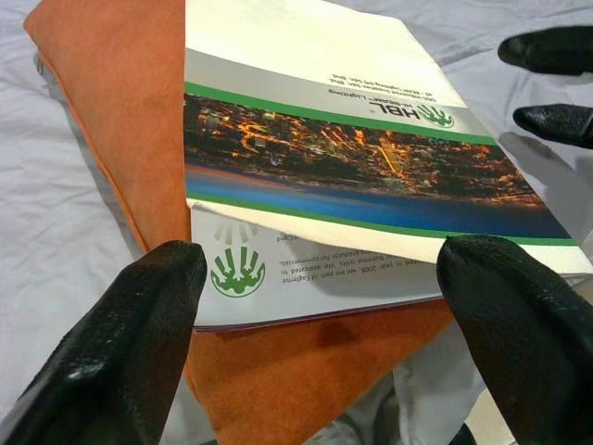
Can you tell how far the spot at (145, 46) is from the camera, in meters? 0.258 meters
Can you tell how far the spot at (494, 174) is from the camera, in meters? 0.208 meters
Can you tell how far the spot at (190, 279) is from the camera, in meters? 0.090 meters
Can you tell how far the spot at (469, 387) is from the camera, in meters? 0.261 meters
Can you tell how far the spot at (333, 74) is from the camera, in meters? 0.234 meters
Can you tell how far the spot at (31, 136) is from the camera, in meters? 0.328 meters
